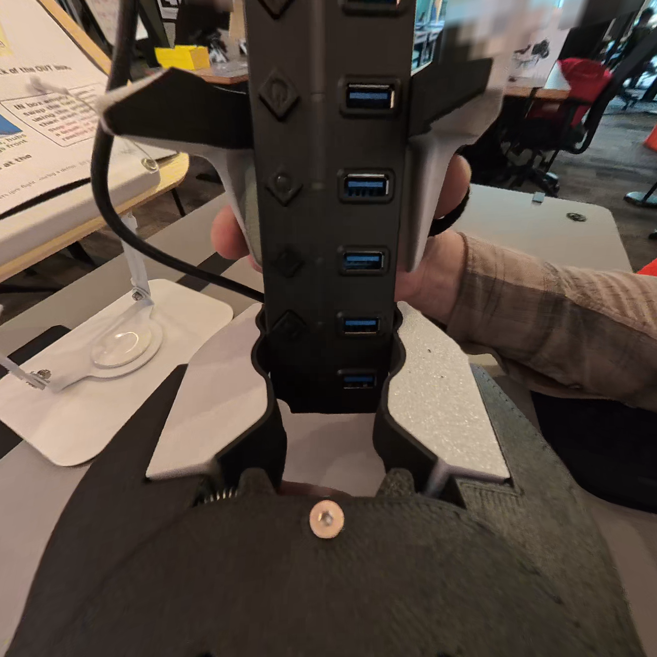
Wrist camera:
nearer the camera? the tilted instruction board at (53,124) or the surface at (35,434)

The tilted instruction board at (53,124)

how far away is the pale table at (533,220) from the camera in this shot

53.3 cm

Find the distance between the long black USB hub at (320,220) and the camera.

8.7 cm

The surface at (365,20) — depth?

7.0 cm

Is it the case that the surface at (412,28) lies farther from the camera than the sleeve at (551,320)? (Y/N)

N

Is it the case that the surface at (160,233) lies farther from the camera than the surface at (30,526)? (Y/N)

Y

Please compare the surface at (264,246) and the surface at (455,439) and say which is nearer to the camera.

The surface at (455,439)

